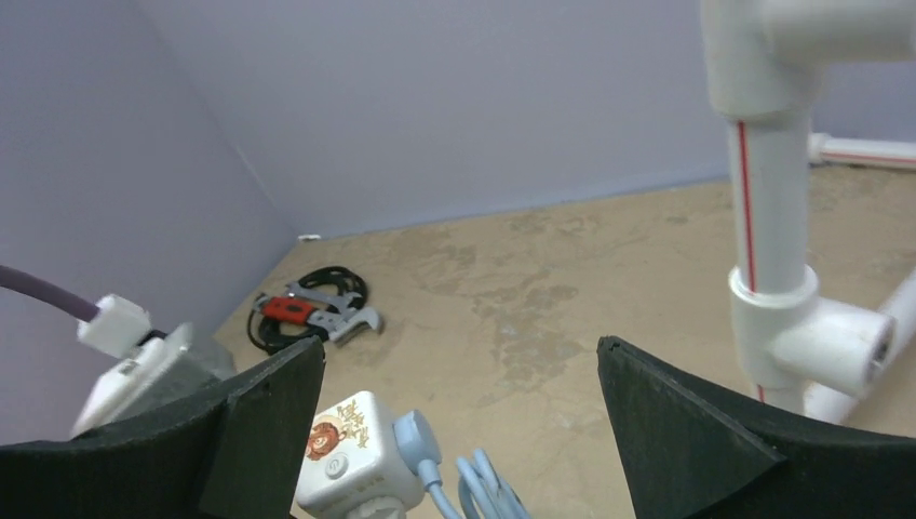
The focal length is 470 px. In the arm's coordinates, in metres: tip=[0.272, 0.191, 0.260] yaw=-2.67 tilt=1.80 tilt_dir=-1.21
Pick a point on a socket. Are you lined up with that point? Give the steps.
Socket: pixel (351, 454)
Going straight down, the gripper lands: below the picture
Error right in the picture ~ -0.106 m
Error up in the picture ~ 0.053 m
Picture right, in the arm's axes = (cos(yaw), sin(yaw)) = (cos(-2.67), sin(-2.67)) = (-0.891, -0.454)
Picture up, in the arm's axes = (-sin(yaw), cos(yaw)) = (0.454, -0.891)
Move = error right * picture right + error up * picture up = -0.106 * (-0.891, -0.454) + 0.053 * (0.454, -0.891) = (0.119, 0.001) m
Target = tip + move = (0.272, 0.191) + (0.119, 0.001) = (0.391, 0.192) m
Distance to move = sqrt(0.119**2 + 0.001**2) = 0.119 m
Lined up (within 0.02 m)? 0.119 >= 0.02, so no
